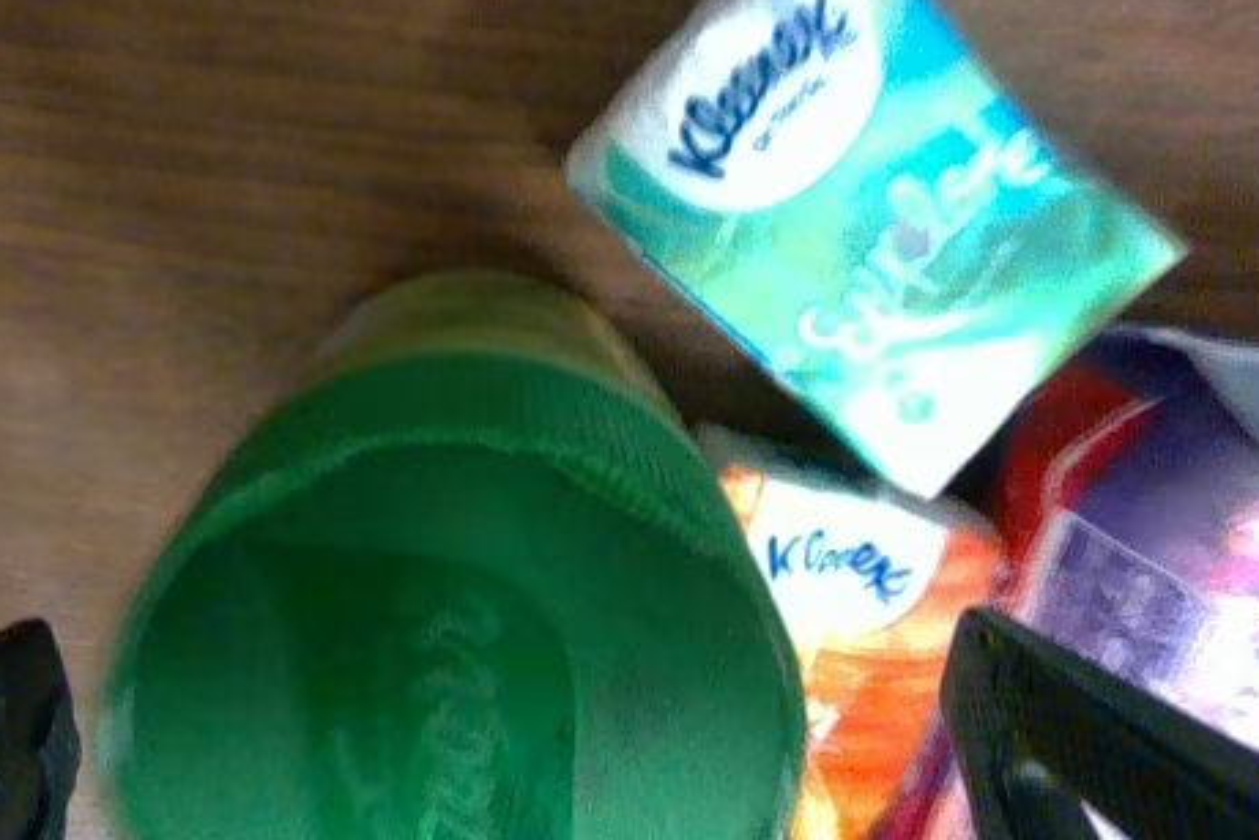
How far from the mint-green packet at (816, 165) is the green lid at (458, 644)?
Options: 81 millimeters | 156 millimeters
81 millimeters
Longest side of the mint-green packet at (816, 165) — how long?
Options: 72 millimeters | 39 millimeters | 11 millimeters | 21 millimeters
72 millimeters
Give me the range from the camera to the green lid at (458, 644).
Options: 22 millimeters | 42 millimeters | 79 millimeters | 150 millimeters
79 millimeters
